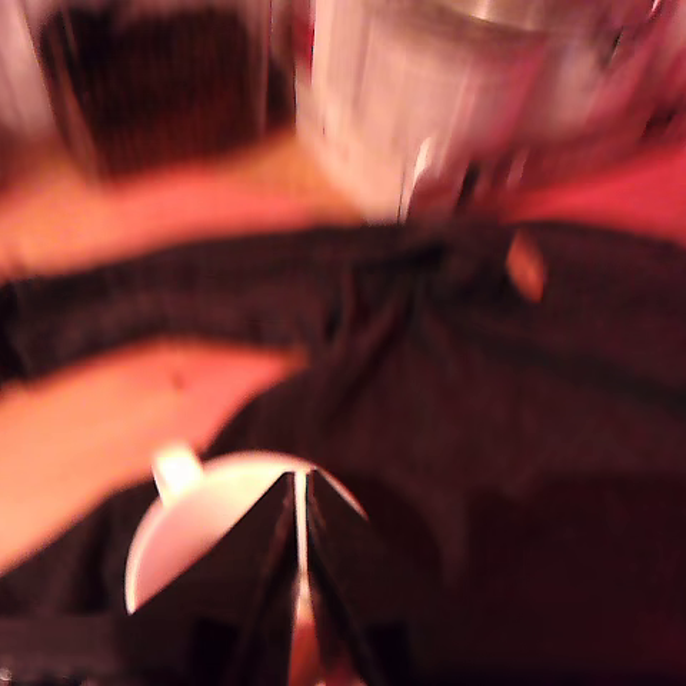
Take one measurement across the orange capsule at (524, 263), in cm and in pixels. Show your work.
Physical span ≈ 4.0 cm
Endpoints: (517, 230), (533, 301)
Span in pixels = sqrt((533 - 517)^2 + (301 - 230)^2) = 73 px
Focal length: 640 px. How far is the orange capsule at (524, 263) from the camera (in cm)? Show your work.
Depth = focal length * physical span / span in pixels = 640 * 4.0 / 73 = 35.1 cm
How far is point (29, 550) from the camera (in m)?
0.290
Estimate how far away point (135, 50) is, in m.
0.398
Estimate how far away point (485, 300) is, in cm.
35.5
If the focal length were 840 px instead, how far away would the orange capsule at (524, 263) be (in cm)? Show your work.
Depth = focal length * physical span / span in pixels = 840 * 4.0 / 73 = 46.0 cm
